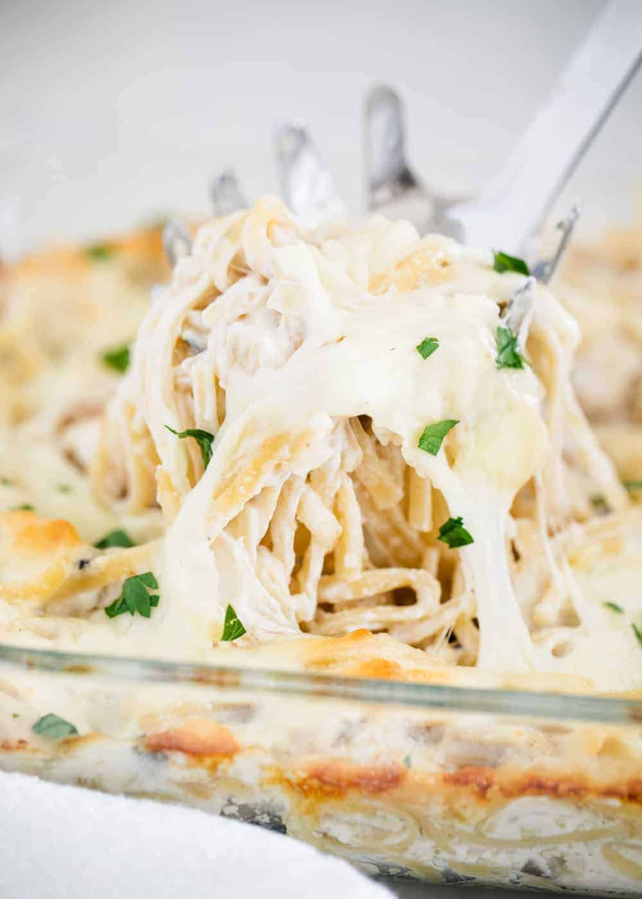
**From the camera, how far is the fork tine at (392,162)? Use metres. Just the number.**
0.325

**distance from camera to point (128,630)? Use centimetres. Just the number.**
24.8

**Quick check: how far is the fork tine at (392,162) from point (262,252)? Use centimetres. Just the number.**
7.4

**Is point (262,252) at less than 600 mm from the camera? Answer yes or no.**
yes

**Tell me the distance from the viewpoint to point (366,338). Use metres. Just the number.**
0.249

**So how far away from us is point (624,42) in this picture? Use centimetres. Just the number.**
29.5

